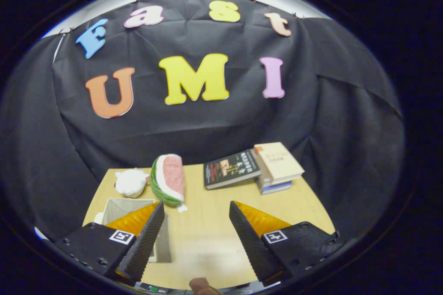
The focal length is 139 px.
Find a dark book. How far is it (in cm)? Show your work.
Position in the image: (231, 168)
Endpoints: (203, 178), (257, 161)
Apparent span = √((257 - 203)² + (178 - 161)²) = 57 px
True span ≈ 26.4 cm
Depth = focal length × true span / apparent span = 139 × 26.4 / 57 = 64.4 cm
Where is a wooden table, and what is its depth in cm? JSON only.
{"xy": [202, 235], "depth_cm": 39.9}
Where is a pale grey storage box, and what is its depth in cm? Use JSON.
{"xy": [125, 207], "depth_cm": 39.8}
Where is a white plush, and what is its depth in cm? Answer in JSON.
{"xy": [131, 182], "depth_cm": 54.4}
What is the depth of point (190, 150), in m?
0.866
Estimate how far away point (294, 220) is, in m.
0.373
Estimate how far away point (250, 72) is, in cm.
66.4
